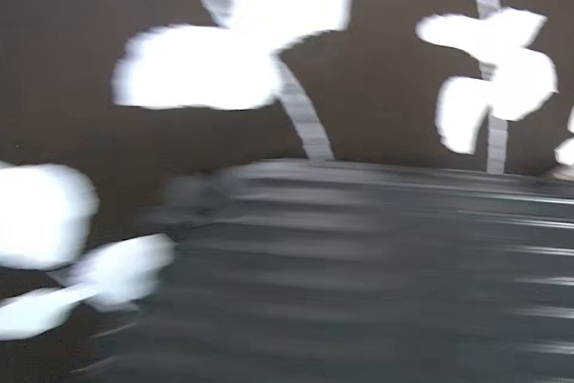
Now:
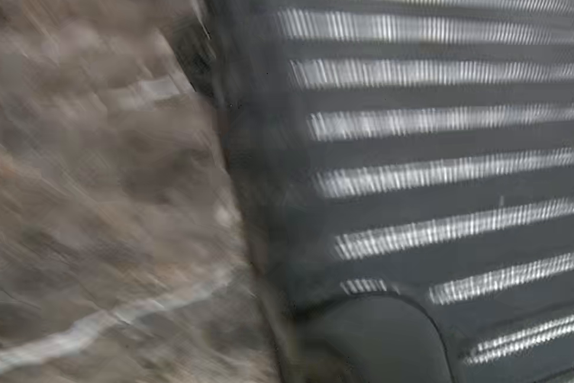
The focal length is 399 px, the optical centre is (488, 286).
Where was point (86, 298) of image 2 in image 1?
out of view
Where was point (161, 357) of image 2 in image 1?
out of view
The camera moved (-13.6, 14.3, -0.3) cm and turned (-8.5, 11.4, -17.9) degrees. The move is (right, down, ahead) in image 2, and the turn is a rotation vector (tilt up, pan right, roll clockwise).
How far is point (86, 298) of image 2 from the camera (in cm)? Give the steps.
In image 1: out of view, so can't triangulate
Depth by eye ≈ 27.9 cm
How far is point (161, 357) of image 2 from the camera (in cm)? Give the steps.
In image 1: out of view, so can't triangulate
Depth by eye ≈ 28.2 cm
